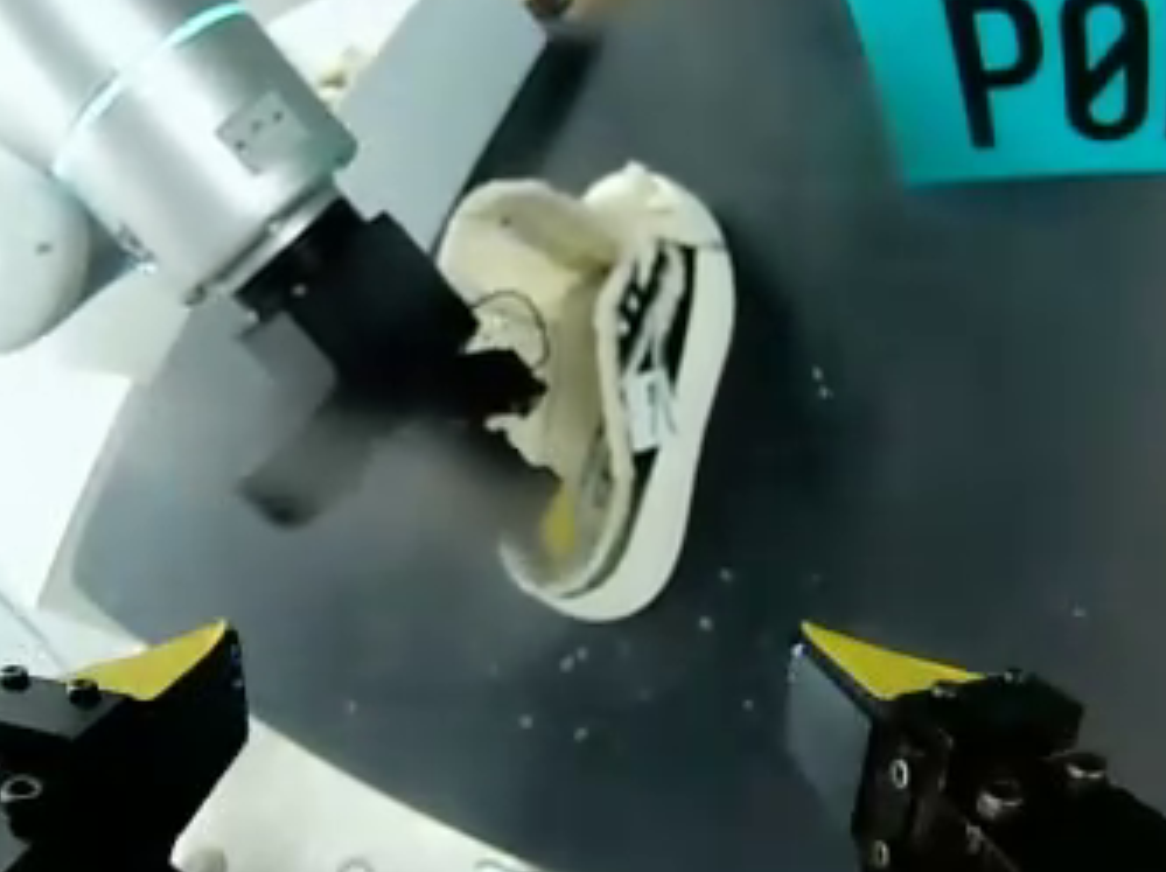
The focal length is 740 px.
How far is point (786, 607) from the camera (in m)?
0.30
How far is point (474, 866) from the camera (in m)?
1.04
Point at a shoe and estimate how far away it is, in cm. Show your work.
Position in the image: (625, 397)
Edge pixels: (573, 194), (654, 603)
Size in the image = sqrt((654 - 573)**2 + (603 - 194)**2) = 417 px
True size ~ 19.5 cm
Depth = focal length * true size / size in the image = 740 * 19.5 / 417 = 34.6 cm
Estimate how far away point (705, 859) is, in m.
0.26
